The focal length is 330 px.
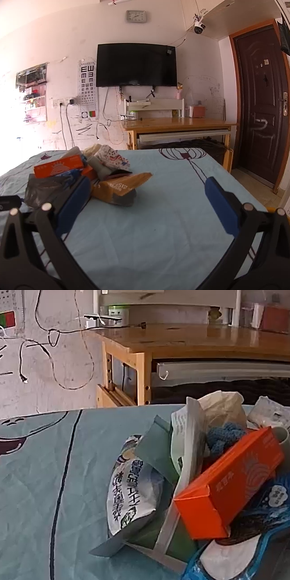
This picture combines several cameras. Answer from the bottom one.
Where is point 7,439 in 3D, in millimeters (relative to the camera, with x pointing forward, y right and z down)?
(327, -144, -2)

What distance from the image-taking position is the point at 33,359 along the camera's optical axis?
1433mm

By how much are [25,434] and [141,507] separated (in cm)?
20.5

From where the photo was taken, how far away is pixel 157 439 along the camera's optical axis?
248 mm

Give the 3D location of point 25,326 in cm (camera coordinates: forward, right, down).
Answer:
(137.3, -52.6, -51.8)

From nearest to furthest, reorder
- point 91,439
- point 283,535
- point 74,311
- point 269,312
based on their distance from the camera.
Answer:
1. point 283,535
2. point 91,439
3. point 74,311
4. point 269,312

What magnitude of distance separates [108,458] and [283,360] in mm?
1053

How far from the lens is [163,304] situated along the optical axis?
5.057 ft

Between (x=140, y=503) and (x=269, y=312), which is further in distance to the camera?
(x=269, y=312)

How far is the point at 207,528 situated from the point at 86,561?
73mm

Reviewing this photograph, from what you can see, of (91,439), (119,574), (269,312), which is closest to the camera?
(119,574)

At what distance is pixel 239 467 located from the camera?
168mm

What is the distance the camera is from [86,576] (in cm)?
16.3

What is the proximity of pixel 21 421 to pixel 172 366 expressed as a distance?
2.295 ft

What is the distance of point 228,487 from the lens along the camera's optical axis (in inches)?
6.15

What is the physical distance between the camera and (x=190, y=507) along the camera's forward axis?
0.152 m

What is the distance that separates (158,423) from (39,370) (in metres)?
1.331

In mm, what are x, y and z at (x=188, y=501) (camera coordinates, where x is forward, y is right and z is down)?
(151, 21, 31)

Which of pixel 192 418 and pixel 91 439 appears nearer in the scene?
pixel 192 418

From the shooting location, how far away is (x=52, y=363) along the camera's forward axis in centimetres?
146.7

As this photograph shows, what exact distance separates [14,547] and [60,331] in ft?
4.558

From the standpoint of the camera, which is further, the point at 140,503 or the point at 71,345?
the point at 71,345

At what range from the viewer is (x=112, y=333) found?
3.791ft
